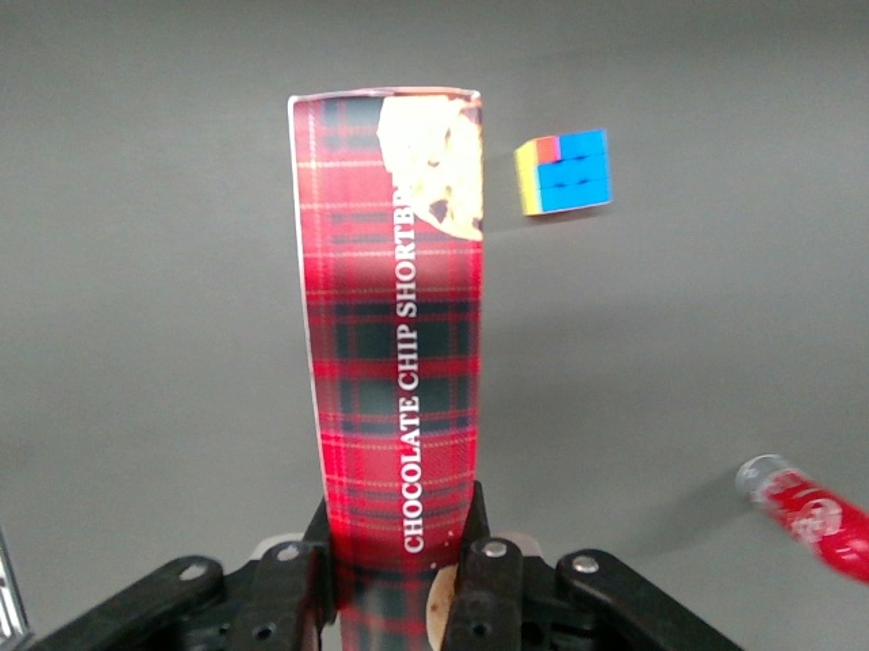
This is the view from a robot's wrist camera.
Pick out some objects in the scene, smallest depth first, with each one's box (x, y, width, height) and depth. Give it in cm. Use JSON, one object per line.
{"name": "Rubik's cube", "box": [515, 130, 96, 86], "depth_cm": 41.6}
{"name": "red bottle", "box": [736, 454, 133, 129], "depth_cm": 42.3}

